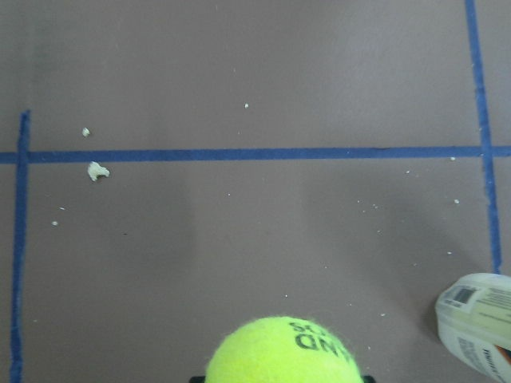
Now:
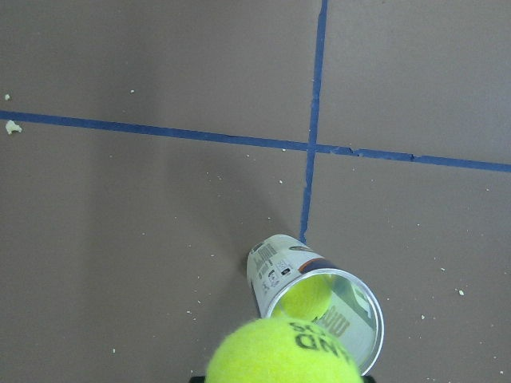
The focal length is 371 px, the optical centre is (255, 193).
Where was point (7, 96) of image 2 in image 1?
[86, 131]
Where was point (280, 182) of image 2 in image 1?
[456, 202]
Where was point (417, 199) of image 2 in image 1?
out of view
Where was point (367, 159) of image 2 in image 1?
out of view
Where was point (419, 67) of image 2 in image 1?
out of view
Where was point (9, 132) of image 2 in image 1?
[94, 177]
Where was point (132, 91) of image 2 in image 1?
[246, 105]
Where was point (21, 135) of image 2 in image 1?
[110, 180]
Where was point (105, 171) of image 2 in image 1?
[224, 215]
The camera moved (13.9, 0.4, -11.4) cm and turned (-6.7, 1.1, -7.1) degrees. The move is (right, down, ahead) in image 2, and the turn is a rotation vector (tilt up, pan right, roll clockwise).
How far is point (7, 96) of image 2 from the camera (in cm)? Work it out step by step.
In image 1: (86, 131)
Lens distortion: small
Without the rotation = (86, 131) rotated by (6.7, -1.1, 7.1) degrees = (84, 63)
Disparity in x = 84 - 7 = 77 px
Pixels from centre = 84 - 255 = -171 px
Depth = (focal length × move right - pixels from centre × move ahead) / disparity = (371 × 13.9 - (-171) × (-11.4)) / 77 = (5156.9 - 1949.4) / 77 = 3207.5 / 77 = 41.7 cm
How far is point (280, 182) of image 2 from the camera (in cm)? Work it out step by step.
In image 1: (456, 202)
Lens distortion: small
Without the rotation = (456, 202) rotated by (6.7, -1.1, 7.1) degrees = (447, 183)
Disparity in x = 447 - 280 = 167 px
Pixels from centre = 447 - 255 = 192 px
Depth = (focal length × move right - pixels from centre × move ahead) / disparity = (371 × 13.9 - 192 × (-11.4)) / 167 = (5156.9 - (-2188.8)) / 167 = 7345.7 / 167 = 44.0 cm
